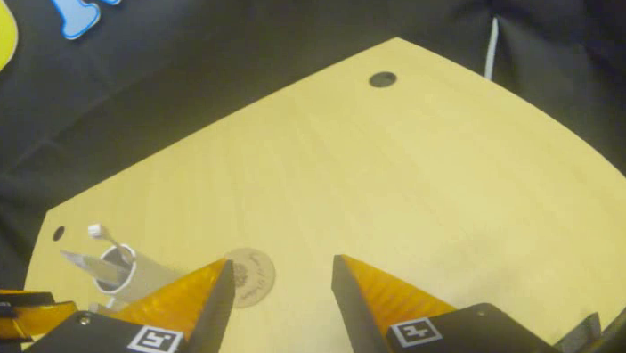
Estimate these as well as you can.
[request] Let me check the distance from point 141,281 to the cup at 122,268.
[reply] 0.027 metres
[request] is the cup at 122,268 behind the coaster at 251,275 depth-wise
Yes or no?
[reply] no
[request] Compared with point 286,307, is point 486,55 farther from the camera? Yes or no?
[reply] yes
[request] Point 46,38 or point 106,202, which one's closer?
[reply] point 46,38
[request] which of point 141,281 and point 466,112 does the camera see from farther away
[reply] point 466,112
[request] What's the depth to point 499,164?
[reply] 0.310 metres
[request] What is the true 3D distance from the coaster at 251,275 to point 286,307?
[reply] 0.065 metres
